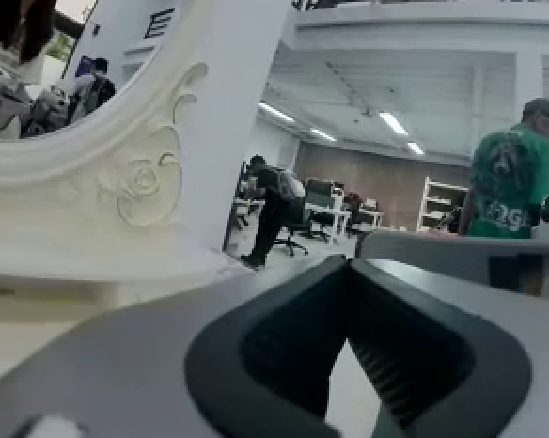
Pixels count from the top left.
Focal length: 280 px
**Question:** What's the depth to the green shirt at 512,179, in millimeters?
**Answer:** ~1024 mm.

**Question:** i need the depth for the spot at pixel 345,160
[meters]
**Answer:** ~5.356 m.

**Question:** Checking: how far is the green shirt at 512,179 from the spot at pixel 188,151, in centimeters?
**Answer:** ~133.7 cm.

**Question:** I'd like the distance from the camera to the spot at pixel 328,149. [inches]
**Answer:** ~209.5 in.

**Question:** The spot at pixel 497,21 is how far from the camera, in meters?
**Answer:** ~1.522 m.

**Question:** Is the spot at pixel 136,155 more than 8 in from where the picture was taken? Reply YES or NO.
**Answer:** YES.

